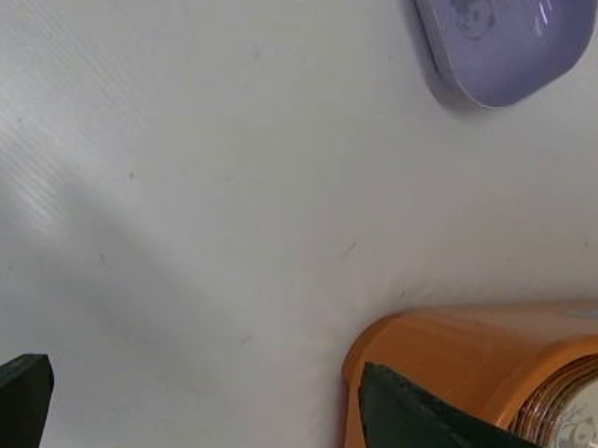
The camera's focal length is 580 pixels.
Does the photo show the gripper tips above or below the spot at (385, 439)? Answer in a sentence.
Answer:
The gripper tips appear above the spot at (385, 439) in the photo.
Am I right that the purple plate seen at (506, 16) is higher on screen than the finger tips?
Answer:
Yes.
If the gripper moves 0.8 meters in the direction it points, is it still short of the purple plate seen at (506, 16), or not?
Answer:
No
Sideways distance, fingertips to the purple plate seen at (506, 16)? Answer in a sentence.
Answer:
Measured left/right from the fingertips, the purple plate seen at (506, 16) sits 0.216 meters to the right.
